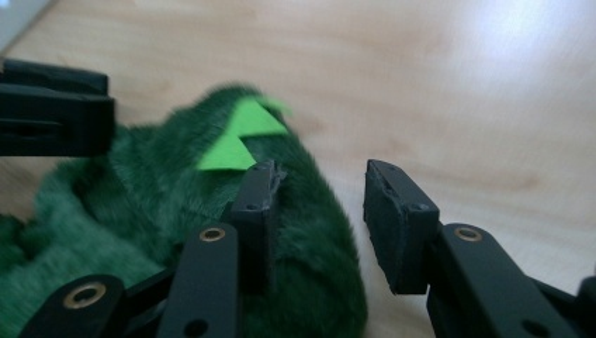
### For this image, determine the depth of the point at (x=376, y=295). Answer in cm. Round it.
11 cm or so.

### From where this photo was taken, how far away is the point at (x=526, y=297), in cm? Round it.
The depth is 5 cm.

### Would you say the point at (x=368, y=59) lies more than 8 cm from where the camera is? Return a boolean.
True

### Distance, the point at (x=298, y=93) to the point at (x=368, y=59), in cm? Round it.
4 cm or so.

